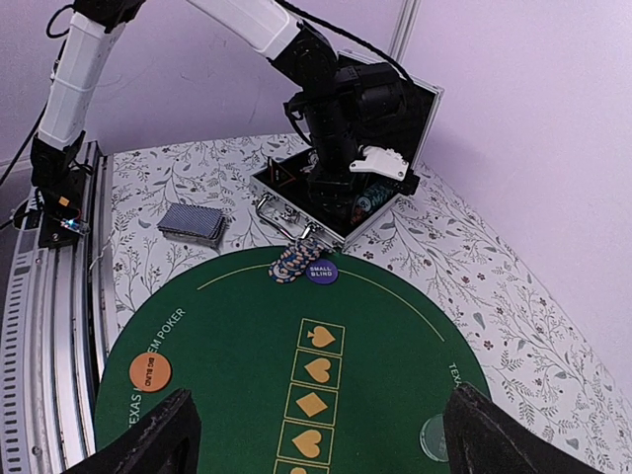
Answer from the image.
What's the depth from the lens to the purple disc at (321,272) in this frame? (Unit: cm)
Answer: About 47.6 cm.
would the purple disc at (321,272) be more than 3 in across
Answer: No.
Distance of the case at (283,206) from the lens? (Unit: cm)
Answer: About 54.4 cm.
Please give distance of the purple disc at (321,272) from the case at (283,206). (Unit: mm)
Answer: About 134 mm.
